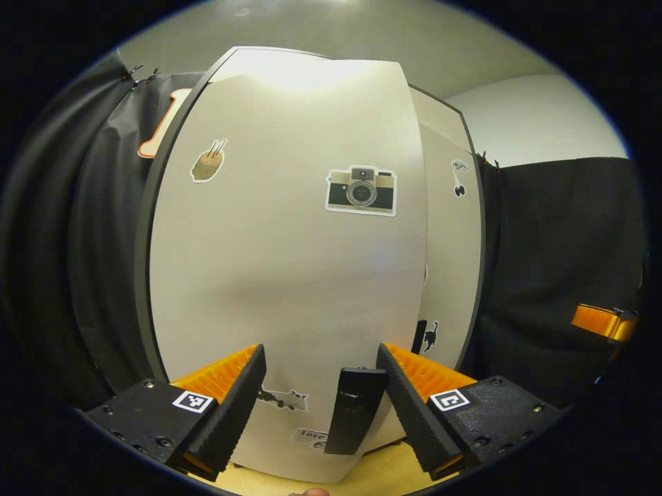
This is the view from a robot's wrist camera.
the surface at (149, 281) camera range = 0.154 m.
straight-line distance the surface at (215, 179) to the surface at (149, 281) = 0.126 m.
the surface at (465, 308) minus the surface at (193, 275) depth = 0.164 m.
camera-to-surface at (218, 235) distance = 0.158 m.
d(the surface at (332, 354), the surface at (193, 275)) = 0.134 m.
